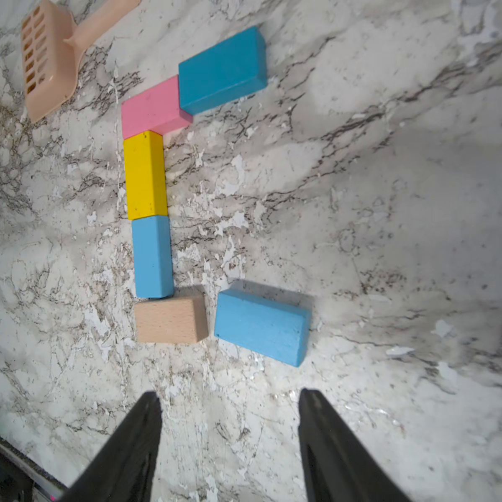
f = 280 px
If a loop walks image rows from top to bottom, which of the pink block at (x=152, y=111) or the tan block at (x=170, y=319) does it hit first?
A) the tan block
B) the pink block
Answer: B)
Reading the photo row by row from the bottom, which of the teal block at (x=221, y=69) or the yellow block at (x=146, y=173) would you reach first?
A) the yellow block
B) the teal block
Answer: A)
